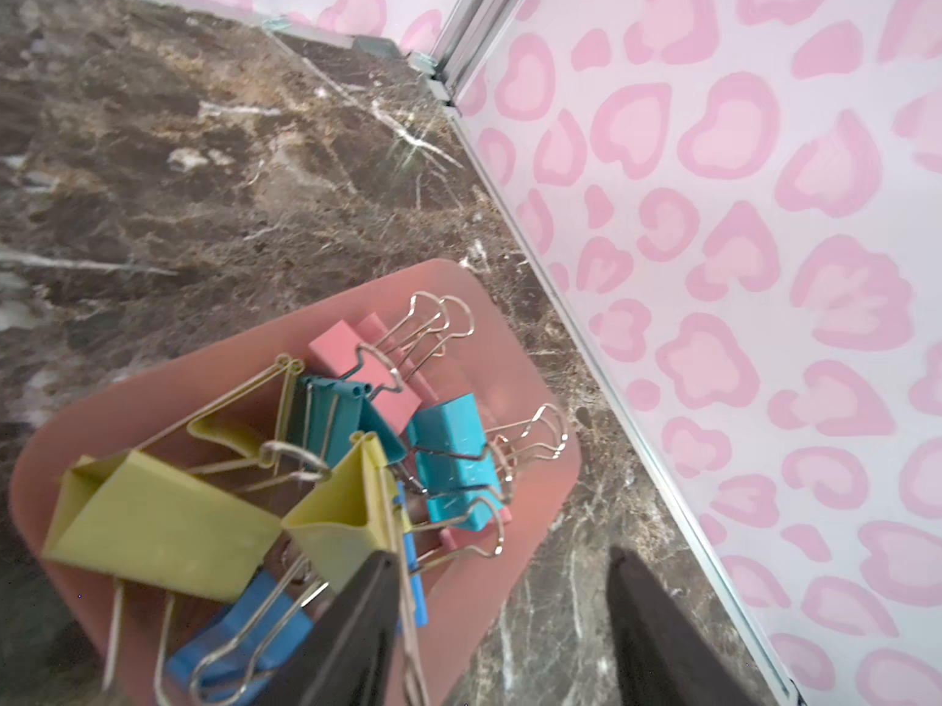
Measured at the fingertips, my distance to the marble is 21.6 cm.
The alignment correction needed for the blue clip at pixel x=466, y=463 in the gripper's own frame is 1.6 cm left and 3.5 cm down.
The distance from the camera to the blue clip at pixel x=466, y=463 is 17.4 cm.
